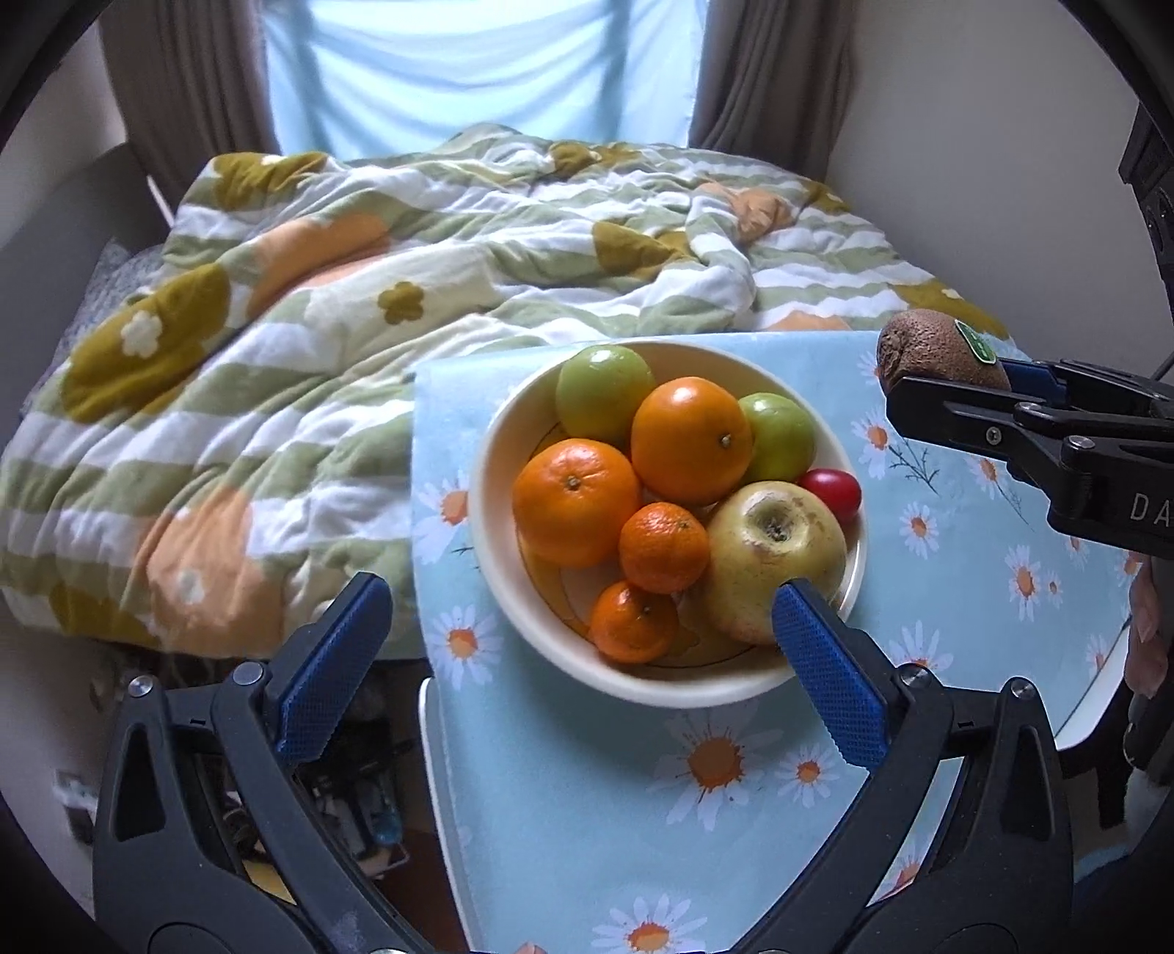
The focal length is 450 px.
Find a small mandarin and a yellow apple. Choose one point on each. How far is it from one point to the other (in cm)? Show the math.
Small mandarin: pixel (663, 538), depth ≈ 16.5 cm
Yellow apple: pixel (770, 550), depth ≈ 15.9 cm
Difference across the image ≈ 4.1 cm
Depth difference = 16.5 − 15.9 = 0.6 cm
Total distance = √(difference across the image² + depth difference²) = √(4.1² + 0.6²) = 4.1 cm
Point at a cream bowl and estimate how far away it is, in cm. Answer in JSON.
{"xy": [505, 587], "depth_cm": 17.6}
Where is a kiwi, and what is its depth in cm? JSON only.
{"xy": [931, 356], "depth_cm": 10.6}
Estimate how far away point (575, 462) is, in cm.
19.2
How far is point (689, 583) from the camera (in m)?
0.170
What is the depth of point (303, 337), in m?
0.511
